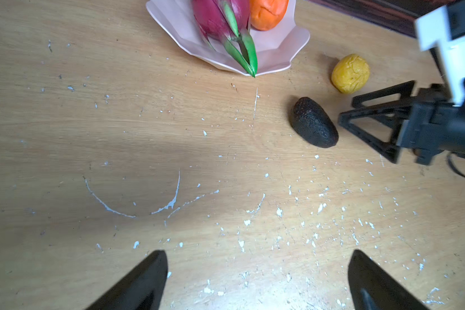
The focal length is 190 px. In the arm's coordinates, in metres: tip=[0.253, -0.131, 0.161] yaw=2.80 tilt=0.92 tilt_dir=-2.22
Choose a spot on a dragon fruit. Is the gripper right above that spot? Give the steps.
Dragon fruit: pixel (219, 1)
Where the gripper would land: (205, 246)
Offset right in the image ≈ -0.021 m, ignoring height (the point only appears right of the landing spot because of the viewpoint)
Offset up in the image ≈ 0.264 m
Image right, in the arm's axes = (cos(yaw), sin(yaw)) = (cos(2.80), sin(2.80)) = (-0.942, 0.335)
Image up, in the arm's axes = (-sin(yaw), cos(yaw)) = (-0.335, -0.942)
Move = offset right × image right + offset up × image up = -0.021 × (-0.942, 0.335) + 0.264 × (-0.335, -0.942) = (-0.069, -0.256) m
Target = tip + move = (0.253, -0.131) + (-0.069, -0.256) = (0.184, -0.387) m
Distance to move = √((-0.069)² + (-0.256)²) = 0.265 m
Lined up (within 0.02 m)? 0.265 ≥ 0.02, so no
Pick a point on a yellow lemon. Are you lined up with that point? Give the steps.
Yellow lemon: pixel (350, 75)
Where the gripper would land: (205, 246)
Offset right in the image ≈ 0.238 m
Offset up in the image ≈ 0.274 m
Image right, in the arm's axes = (cos(yaw), sin(yaw)) = (cos(2.80), sin(2.80)) = (-0.942, 0.335)
Image up, in the arm's axes = (-sin(yaw), cos(yaw)) = (-0.335, -0.942)
Move = offset right × image right + offset up × image up = 0.238 × (-0.942, 0.335) + 0.274 × (-0.335, -0.942) = (-0.316, -0.178) m
Target = tip + move = (0.253, -0.131) + (-0.316, -0.178) = (-0.063, -0.309) m
Distance to move = √((-0.316)² + (-0.178)²) = 0.363 m
Lined up (within 0.02 m)? 0.363 ≥ 0.02, so no
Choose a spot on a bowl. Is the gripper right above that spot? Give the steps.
Bowl: pixel (279, 43)
Where the gripper would land: (205, 246)
Offset right in the image ≈ 0.093 m
Offset up in the image ≈ 0.297 m
Image right, in the arm's axes = (cos(yaw), sin(yaw)) = (cos(2.80), sin(2.80)) = (-0.942, 0.335)
Image up, in the arm's axes = (-sin(yaw), cos(yaw)) = (-0.335, -0.942)
Move = offset right × image right + offset up × image up = 0.093 × (-0.942, 0.335) + 0.297 × (-0.335, -0.942) = (-0.187, -0.249) m
Target = tip + move = (0.253, -0.131) + (-0.187, -0.249) = (0.066, -0.380) m
Distance to move = √((-0.187)² + (-0.249)²) = 0.311 m
Lined up (within 0.02 m)? 0.311 ≥ 0.02, so no
